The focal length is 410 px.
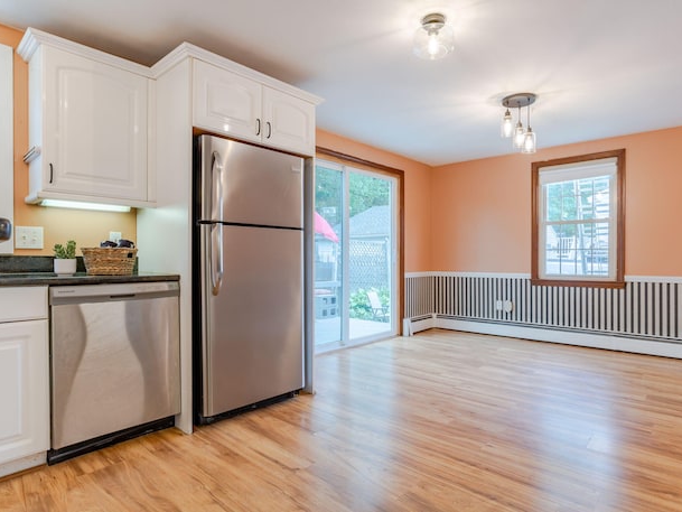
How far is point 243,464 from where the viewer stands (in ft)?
6.34

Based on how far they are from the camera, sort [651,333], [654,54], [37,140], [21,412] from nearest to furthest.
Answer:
[21,412] → [37,140] → [654,54] → [651,333]

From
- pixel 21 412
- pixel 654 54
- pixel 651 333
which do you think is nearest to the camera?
pixel 21 412

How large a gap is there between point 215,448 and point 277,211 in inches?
55.4

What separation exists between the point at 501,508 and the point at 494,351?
2889 millimetres

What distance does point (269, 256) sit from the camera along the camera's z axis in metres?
2.59

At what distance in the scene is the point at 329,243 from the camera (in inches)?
169

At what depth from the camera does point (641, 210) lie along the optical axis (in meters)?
4.22

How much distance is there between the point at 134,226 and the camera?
2.68 meters

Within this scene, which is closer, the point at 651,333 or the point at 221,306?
the point at 221,306

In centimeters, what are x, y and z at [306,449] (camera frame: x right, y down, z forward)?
(-18, 99, 208)

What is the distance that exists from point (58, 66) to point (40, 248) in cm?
99

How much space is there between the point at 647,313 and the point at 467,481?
11.5ft

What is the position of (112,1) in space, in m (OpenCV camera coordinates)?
(-1.13, -1.25, 2.01)

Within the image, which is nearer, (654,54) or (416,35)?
(416,35)

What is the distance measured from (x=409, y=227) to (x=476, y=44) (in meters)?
2.98

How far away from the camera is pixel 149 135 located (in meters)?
2.49

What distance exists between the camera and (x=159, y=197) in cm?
247

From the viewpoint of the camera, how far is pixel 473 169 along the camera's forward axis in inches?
212

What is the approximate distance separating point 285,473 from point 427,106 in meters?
2.95

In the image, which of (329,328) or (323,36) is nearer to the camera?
(323,36)

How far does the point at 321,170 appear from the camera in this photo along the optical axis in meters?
4.24

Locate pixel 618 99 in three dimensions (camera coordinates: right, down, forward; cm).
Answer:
(222, -125, 330)
